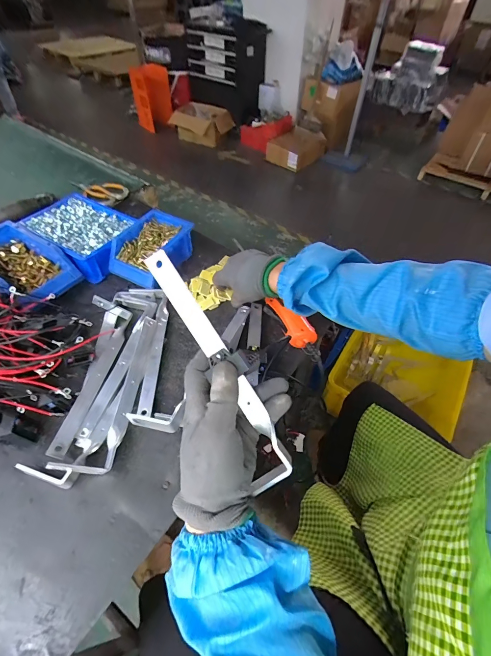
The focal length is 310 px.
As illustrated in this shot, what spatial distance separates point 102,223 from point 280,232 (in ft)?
5.057

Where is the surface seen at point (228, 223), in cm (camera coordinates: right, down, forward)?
(-11.0, -71.7, 213.7)

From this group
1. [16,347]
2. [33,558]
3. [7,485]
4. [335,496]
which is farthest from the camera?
[335,496]

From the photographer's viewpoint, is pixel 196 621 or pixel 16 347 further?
pixel 16 347

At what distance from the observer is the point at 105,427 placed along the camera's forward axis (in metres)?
0.421

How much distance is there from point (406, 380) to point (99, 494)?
124.0 cm

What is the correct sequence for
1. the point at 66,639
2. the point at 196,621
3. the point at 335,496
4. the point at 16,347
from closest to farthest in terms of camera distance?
1. the point at 196,621
2. the point at 66,639
3. the point at 16,347
4. the point at 335,496

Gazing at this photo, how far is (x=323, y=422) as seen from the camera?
121.1cm

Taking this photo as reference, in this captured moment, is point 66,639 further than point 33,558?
No

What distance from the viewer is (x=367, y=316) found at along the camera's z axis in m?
0.383

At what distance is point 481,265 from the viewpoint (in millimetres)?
326

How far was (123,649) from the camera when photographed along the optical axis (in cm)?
51.2

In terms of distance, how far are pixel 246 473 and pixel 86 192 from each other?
81.0cm

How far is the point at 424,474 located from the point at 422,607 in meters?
0.347

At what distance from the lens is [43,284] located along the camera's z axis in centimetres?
55.8

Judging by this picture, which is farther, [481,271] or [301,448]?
[301,448]

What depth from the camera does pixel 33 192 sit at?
0.809 metres

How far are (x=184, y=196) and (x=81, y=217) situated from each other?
6.167 feet

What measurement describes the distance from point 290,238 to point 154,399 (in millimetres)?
1754

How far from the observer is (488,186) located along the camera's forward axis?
219.9 cm

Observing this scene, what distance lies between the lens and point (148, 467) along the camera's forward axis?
401 mm

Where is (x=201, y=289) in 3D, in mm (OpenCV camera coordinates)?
(-82, -72, 592)

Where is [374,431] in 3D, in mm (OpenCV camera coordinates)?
(276, 222, 650)
